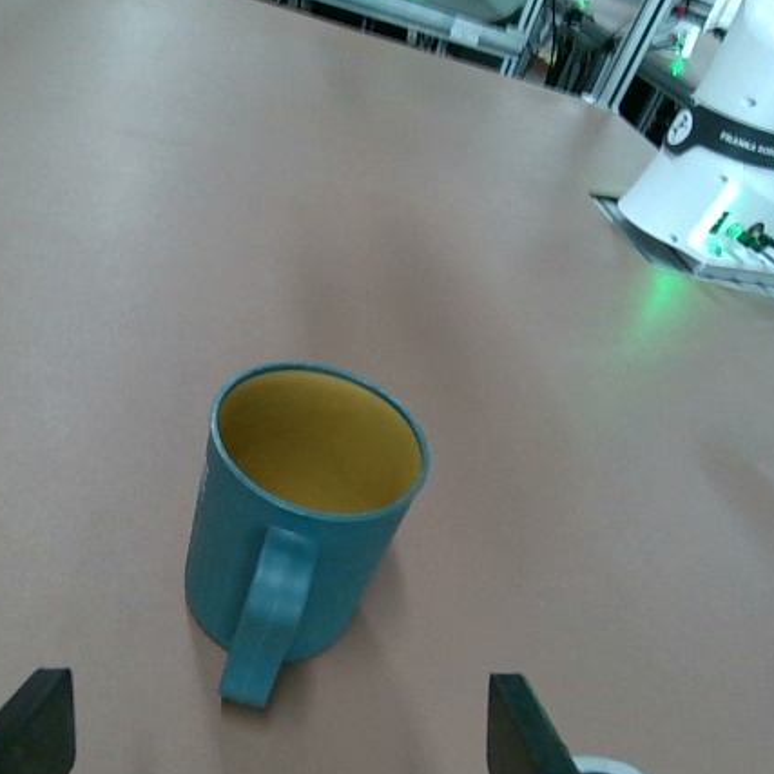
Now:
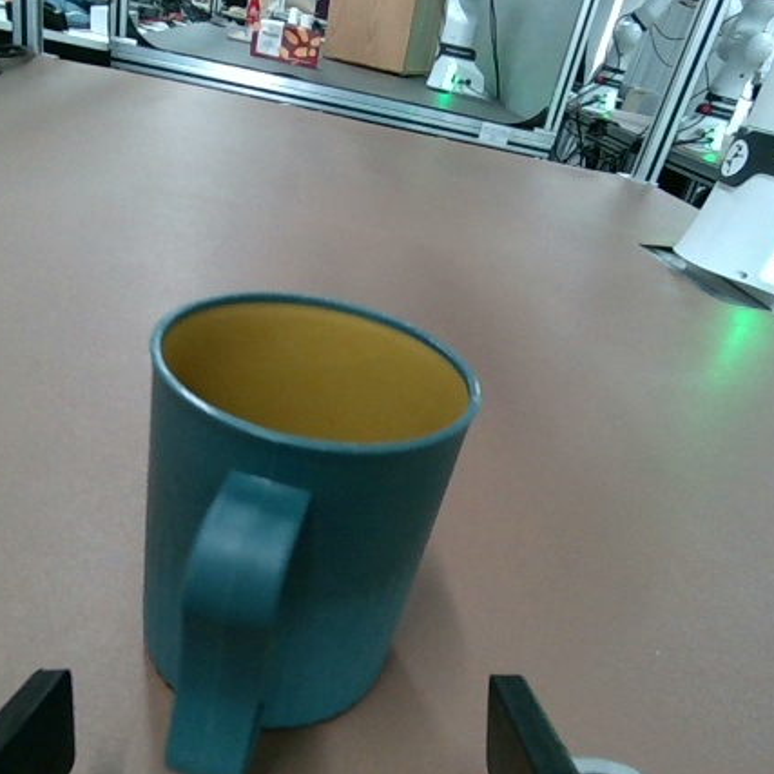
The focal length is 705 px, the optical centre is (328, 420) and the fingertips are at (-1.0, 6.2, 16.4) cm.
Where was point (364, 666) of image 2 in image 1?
[339, 622]
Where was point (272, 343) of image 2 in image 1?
[289, 406]
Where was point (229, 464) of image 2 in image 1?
[268, 522]
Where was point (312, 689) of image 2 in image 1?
[308, 639]
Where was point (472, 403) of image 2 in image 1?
[423, 470]
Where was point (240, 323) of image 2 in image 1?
[266, 390]
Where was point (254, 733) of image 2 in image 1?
[277, 674]
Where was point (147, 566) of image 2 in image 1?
[191, 549]
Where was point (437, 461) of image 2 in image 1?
[398, 517]
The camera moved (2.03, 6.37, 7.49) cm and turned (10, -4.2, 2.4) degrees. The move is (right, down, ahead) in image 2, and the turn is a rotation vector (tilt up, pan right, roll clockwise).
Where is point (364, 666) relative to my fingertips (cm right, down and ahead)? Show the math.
Match in image 1: (339, 622)
Lens distortion: small
Without the rotation = (339, 622) rotated by (-10, 4.2, -2.4) degrees = (405, 763)
Disparity in y = 763 - 666 = 97 px
Pixels from centre = 763 - 420 = 343 px
Depth = (focal length × move down - pixels from centre × move ahead) / disparity = (705 × 6.37 - 343 × 7.49) / 97 = (4490.85 - 2569.07) / 97 = 1921.78 / 97 = 19.8 cm
Right of the camera = (x - centre x) × depth / focal length = (364 - 328) × 19.8 / 705 = 1.0 cm
Down from the camera = (y - centre y) × depth / focal length = (666 - 420) × 19.8 / 705 = 6.9 cm
Offset = (right, down, depth) - fingertips = (1.0, 6.9, 19.8) - (-1.0, 6.2, 16.4) = (2.0, 0.7, 3.4) cm
Is that point where the fingertips would close? no
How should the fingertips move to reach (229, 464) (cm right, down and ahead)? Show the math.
Match in image 1: (268, 522)
Lens distortion: small
Without the rotation = (268, 522) rotated by (-10, 4.2, -2.4) degrees = (326, 653)
Disparity in y = 653 - 464 = 189 px
Pixels from centre = 653 - 420 = 233 px
Depth = (focal length × move down - pixels from centre × move ahead) / disparity = (705 × 6.37 - 233 × 7.49) / 189 = (4490.85 - 1745.17) / 189 = 2745.68 / 189 = 14.5 cm
Right of the camera = (x - centre x) × depth / focal length = (229 - 328) × 14.5 / 705 = -2.0 cm
Down from the camera = (y - centre y) × depth / focal length = (464 - 420) × 14.5 / 705 = 0.9 cm
Offset = (right, down, depth) - fingertips = (-2.0, 0.9, 14.5) - (-1.0, 6.2, 16.4) = (-1.0, -5.3, -1.9) cm
Is that point where the fingertips would close? no
